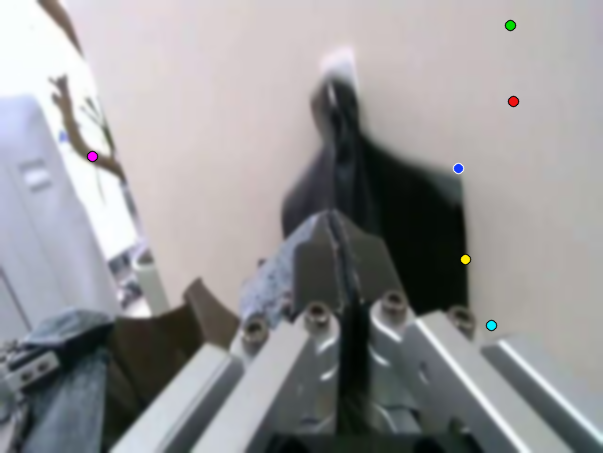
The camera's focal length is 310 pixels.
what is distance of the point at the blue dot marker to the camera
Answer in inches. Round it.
16
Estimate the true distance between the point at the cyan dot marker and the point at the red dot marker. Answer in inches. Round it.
9
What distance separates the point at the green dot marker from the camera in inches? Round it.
13
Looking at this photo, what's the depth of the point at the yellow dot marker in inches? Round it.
16
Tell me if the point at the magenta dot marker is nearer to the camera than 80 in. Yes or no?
yes
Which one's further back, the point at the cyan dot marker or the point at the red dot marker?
point at the cyan dot marker
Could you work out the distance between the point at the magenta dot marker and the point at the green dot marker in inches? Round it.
50
